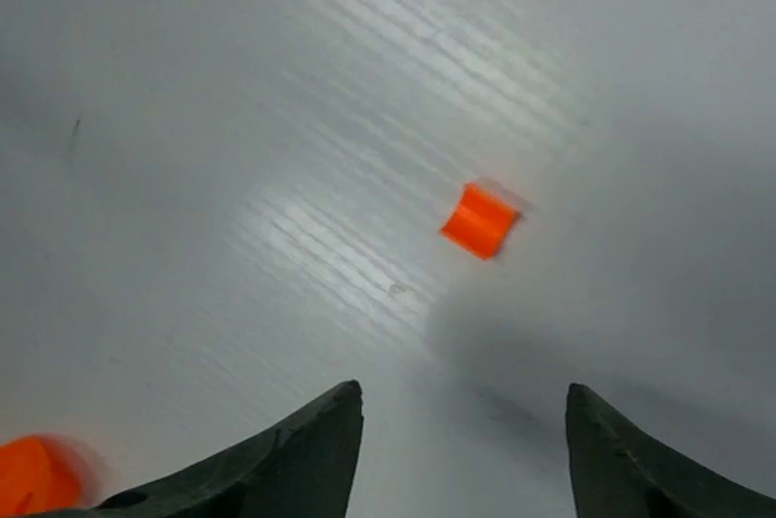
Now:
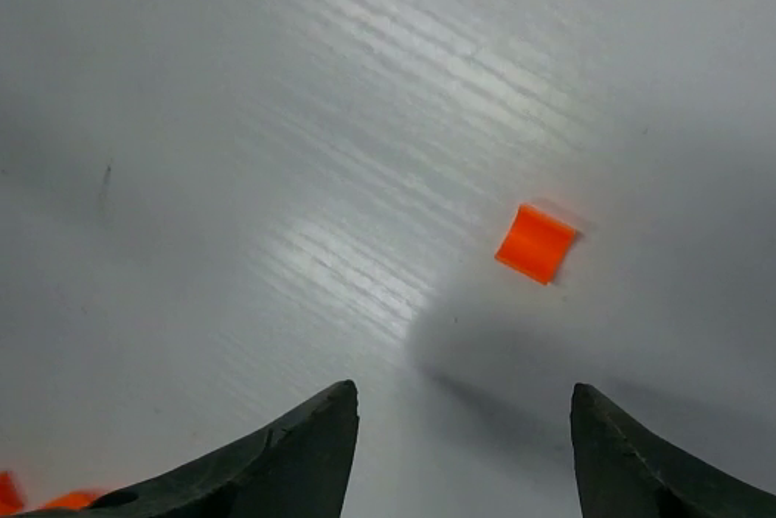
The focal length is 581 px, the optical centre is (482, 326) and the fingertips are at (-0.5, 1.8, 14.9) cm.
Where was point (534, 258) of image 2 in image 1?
[477, 235]
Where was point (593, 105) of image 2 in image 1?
[542, 95]
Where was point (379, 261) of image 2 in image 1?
[333, 229]
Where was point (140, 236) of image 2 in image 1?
[110, 192]
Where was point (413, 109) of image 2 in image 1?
[372, 86]
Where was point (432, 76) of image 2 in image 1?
[392, 55]
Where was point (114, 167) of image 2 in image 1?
[83, 120]
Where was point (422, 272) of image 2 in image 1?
[372, 241]
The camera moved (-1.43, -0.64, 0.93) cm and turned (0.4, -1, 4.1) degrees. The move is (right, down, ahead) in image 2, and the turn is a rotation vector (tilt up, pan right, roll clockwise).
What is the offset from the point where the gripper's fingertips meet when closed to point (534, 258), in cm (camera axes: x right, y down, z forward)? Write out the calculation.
Match in image 1: (477, 235)
Lens distortion: small
Corrected for the turn = (477, 235) rotated by (-0.4, 1, -4.1) degrees = (481, 239)
Shift in x = 481 - 534 = -53 px
Pixels from centre = 481 - 482 = -1 px
Depth = (focal length * move right - pixels from centre * move ahead) / shift = (581 * (-1.43) - (-1) * 0.93) / (-53) = (-830.83 - (-0.93)) / (-53) = -829.9 / (-53) = 15.7 cm
Right of the camera = (x - centre x) * depth / focal length = (534 - 482) * 15.7 / 581 = 1.4 cm
Down from the camera = (y - centre y) * depth / focal length = (258 - 326) * 15.7 / 581 = -1.8 cm
Offset = (right, down, depth) - fingertips = (1.4, -1.8, 15.7) - (-0.5, 1.8, 14.9) = (1.9, -3.6, 0.8) cm
If I closed now, would that point be between the fingertips? no
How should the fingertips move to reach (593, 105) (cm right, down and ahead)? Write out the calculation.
Match in image 1: (542, 95)
Lens distortion: small
Corrected for the turn = (542, 95) rotated by (-0.4, 1, -4.1) degrees = (536, 95)
Shift in x = 536 - 593 = -57 px
Pixels from centre = 536 - 482 = 54 px
Depth = (focal length * move right - pixels from centre * move ahead) / shift = (581 * (-1.43) - 54 * 0.93) / (-57) = (-830.83 - 50.22) / (-57) = -881.05 / (-57) = 15.5 cm
Right of the camera = (x - centre x) * depth / focal length = (593 - 482) * 15.5 / 581 = 3.0 cm
Down from the camera = (y - centre y) * depth / focal length = (105 - 326) * 15.5 / 581 = -5.9 cm
Offset = (right, down, depth) - fingertips = (3.0, -5.9, 15.5) - (-0.5, 1.8, 14.9) = (3.5, -7.7, 0.6) cm
If I closed now, would that point be between the fingertips? no
